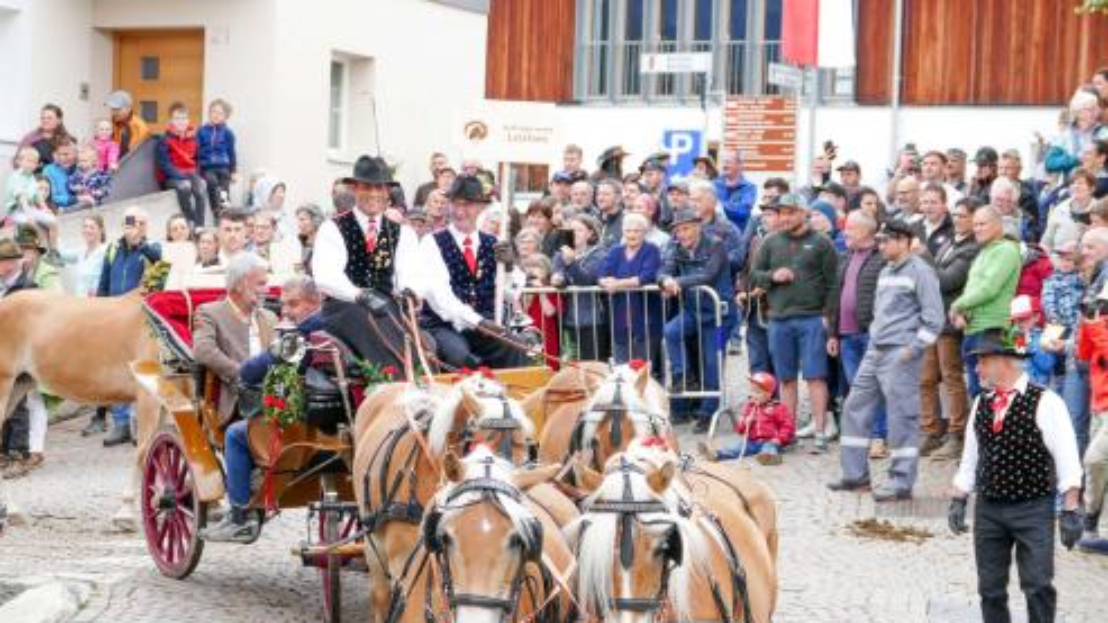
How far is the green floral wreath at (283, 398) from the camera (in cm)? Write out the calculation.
Endpoints: (282, 362), (282, 427)
Actual size ~ 36.1 cm
Size in the image = 427 - 362 = 65 px
Focal length ~ 2260 px
Depth = focal length * actual size / size in the image = 2260 * 36.1 / 65 = 1255.2 cm
